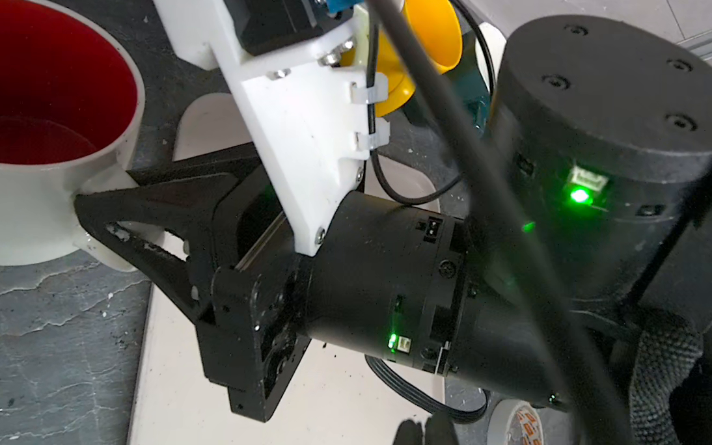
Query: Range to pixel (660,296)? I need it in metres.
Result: Approx. 0.11 metres.
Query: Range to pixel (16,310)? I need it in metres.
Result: Approx. 0.25 metres.
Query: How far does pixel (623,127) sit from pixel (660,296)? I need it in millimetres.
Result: Approx. 51 millimetres.
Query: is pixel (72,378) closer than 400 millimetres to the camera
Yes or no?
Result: Yes.
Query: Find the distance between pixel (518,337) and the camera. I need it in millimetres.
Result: Approx. 138 millimetres.
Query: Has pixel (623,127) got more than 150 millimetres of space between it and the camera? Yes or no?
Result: No.
